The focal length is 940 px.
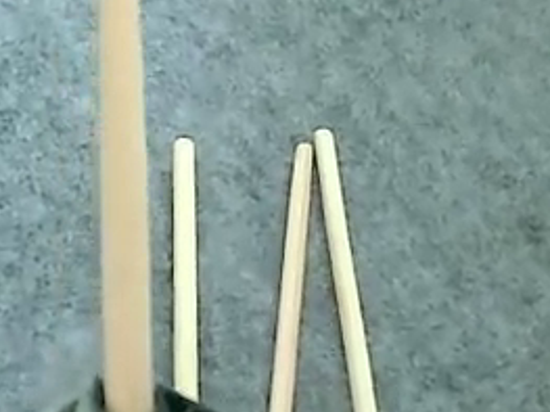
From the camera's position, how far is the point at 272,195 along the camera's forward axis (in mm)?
278

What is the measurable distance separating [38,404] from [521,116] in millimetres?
211

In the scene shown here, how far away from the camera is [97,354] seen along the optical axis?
0.23 metres

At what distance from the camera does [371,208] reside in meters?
0.30

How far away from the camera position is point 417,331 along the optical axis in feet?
0.90

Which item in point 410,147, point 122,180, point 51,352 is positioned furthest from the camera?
point 410,147

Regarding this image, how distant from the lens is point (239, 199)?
0.892 feet

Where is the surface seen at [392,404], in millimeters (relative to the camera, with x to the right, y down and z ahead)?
(32, 54, 256)

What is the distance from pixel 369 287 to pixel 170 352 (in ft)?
0.23

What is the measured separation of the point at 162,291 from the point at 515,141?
0.509ft

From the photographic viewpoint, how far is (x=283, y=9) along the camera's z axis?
32.1 cm

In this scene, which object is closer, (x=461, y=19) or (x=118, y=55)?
(x=118, y=55)

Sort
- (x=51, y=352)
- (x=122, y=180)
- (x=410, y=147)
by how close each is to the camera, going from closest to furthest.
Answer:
(x=122, y=180), (x=51, y=352), (x=410, y=147)

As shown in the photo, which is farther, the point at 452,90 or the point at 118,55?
the point at 452,90

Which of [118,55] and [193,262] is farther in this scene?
[193,262]

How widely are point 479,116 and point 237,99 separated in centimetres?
9.5

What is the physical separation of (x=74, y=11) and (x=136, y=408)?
173 millimetres

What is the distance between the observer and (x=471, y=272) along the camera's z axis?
0.30m

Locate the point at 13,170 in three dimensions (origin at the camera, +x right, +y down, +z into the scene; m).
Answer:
(-0.066, -0.009, 0.239)

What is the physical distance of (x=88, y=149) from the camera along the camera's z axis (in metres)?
0.25

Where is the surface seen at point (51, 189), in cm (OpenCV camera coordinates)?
(-5.7, -0.4, 24.1)

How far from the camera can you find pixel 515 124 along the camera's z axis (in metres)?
0.34

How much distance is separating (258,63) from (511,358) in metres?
0.12
